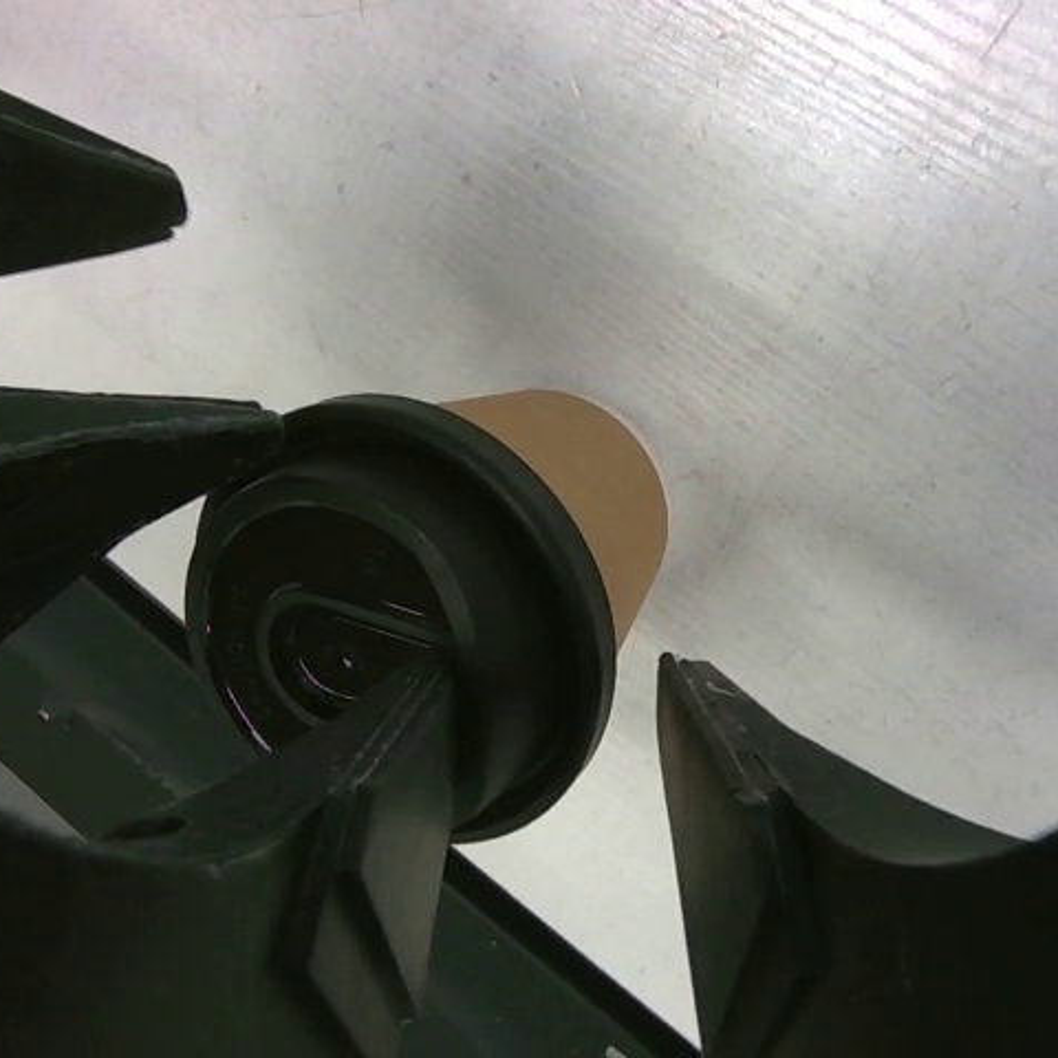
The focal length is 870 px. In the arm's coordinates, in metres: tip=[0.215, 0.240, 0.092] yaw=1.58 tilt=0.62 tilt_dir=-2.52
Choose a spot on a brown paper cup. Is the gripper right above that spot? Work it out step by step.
Brown paper cup: pixel (589, 457)
Where the gripper would land: (545, 635)
Error right in the image ≈ -0.011 m (measured in the arm's xy plane; from this camera angle, the point appears right of the landing spot)
Error up in the image ≈ 0.018 m
Image right, in the arm's axes = (cos(yaw), sin(yaw)) = (cos(1.58), sin(1.58)) = (-0.009, 1.000)
Image up, in the arm's axes = (-sin(yaw), cos(yaw)) = (-1.000, -0.009)
Move = error right * image right + error up * image up = -0.011 * (-0.009, 1.000) + 0.018 * (-1.000, -0.009) = (-0.018, -0.011) m
Target = tip + move = (0.215, 0.240) + (-0.018, -0.011) = (0.197, 0.229) m
Length of the move = sqrt((-0.018)^2 + (-0.011)^2) = 0.021 m
Lined up (within 0.02 m)? 0.021 >= 0.02, so no
